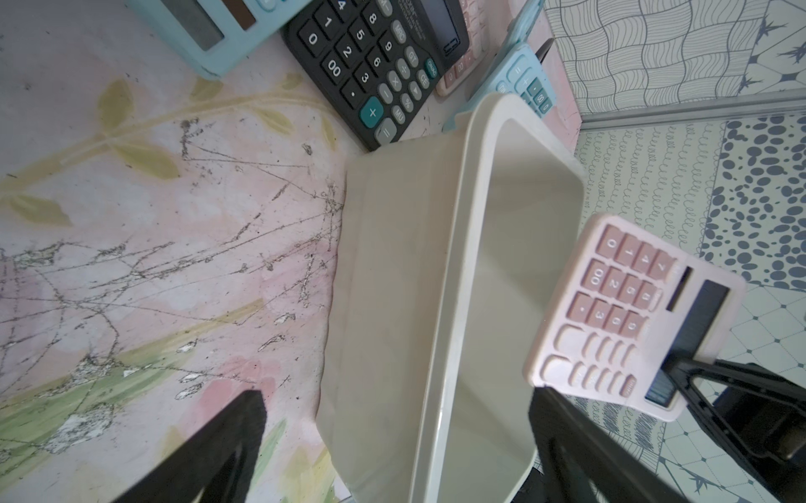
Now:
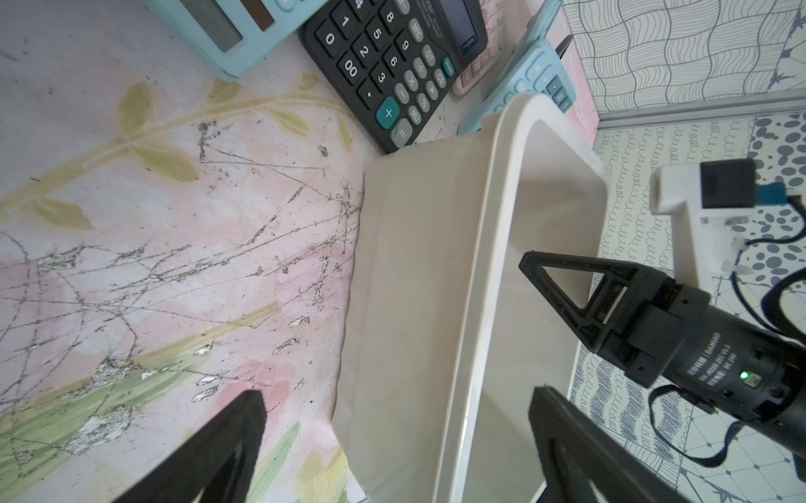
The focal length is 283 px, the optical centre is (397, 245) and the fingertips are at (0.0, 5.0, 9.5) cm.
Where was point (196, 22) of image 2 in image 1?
[177, 21]
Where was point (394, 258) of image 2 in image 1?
[377, 254]
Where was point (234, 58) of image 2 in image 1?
[215, 56]
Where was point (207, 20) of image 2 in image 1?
[188, 19]
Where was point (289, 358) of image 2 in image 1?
[275, 354]
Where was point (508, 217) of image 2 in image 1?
[480, 211]
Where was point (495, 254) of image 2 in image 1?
[468, 247]
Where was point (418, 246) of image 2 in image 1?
[398, 242]
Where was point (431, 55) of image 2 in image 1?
[414, 57]
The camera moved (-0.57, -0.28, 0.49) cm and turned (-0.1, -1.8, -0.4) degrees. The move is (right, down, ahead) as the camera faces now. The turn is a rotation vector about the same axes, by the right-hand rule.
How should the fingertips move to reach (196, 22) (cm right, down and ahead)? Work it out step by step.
Match in image 1: (177, 21)
Lens distortion: small
Without the rotation = (177, 21) rotated by (0.1, 1.8, 0.4) degrees = (192, 24)
Parallax in x = 192 - 196 = -4 px, too small to triangulate
Estimated depth ~ 13.2 cm
Right of the camera ~ -9.4 cm
Down from the camera ~ -9.8 cm
Offset = (right, down, depth) - fingertips = (-9.4, -9.8, 13.2) - (0.0, 5.0, 9.5) = (-9.4, -14.8, 3.7) cm
Would the fingertips close on that exact spot? no
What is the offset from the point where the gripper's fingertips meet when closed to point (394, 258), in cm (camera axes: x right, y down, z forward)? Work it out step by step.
Match in image 1: (377, 254)
Lens distortion: small
Without the rotation = (377, 254) rotated by (0.1, 1.8, 0.4) degrees = (386, 253)
Parallax in x = 386 - 394 = -8 px, too small to triangulate
Estimated depth ~ 19.8 cm
Right of the camera = (x - centre x) * depth / focal length = (394 - 397) * 19.8 / 283 = -0.2 cm
Down from the camera = (y - centre y) * depth / focal length = (258 - 245) * 19.8 / 283 = 0.9 cm
Offset = (right, down, depth) - fingertips = (-0.2, 0.9, 19.8) - (0.0, 5.0, 9.5) = (-0.2, -4.1, 10.3) cm
Would the fingertips close on that exact spot? no
